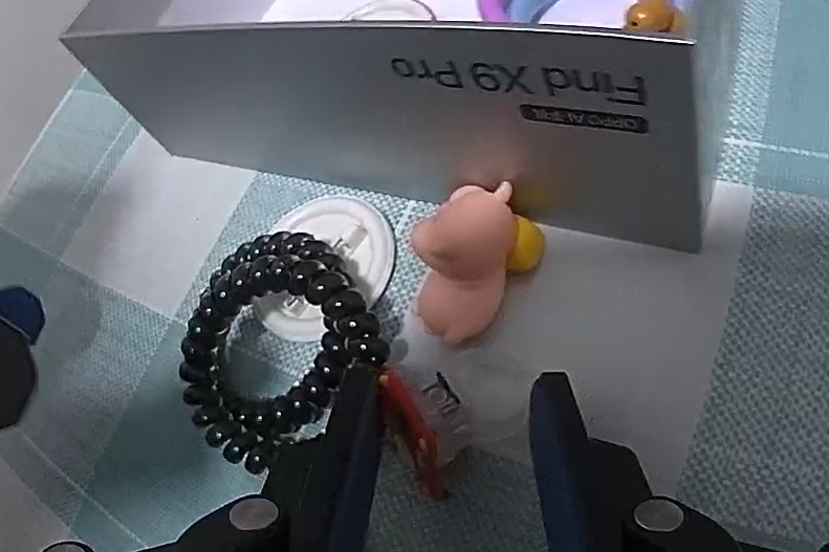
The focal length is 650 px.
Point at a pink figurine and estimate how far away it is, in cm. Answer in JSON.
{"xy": [467, 241], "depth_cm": 13.4}
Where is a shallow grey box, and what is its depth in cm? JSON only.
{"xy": [595, 124], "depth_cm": 11.1}
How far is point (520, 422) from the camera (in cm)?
12.9
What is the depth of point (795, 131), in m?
0.143
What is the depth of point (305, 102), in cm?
14.4
